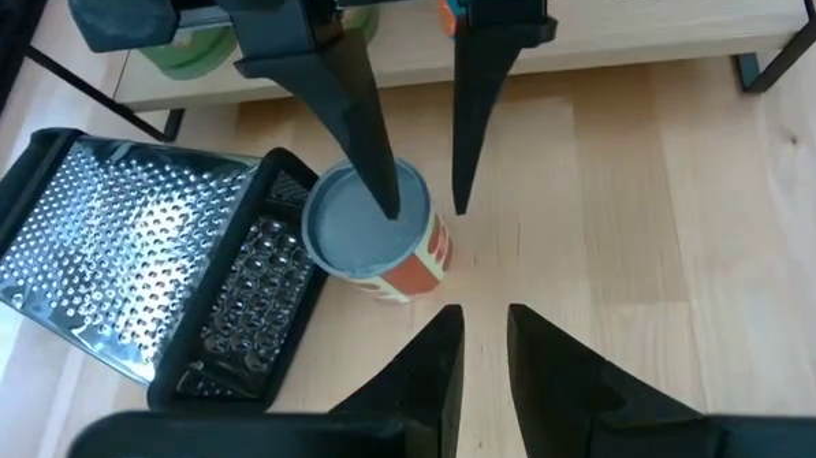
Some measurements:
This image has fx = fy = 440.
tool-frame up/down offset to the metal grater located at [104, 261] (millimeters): down: 29
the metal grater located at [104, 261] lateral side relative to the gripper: left
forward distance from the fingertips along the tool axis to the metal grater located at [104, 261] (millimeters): 108
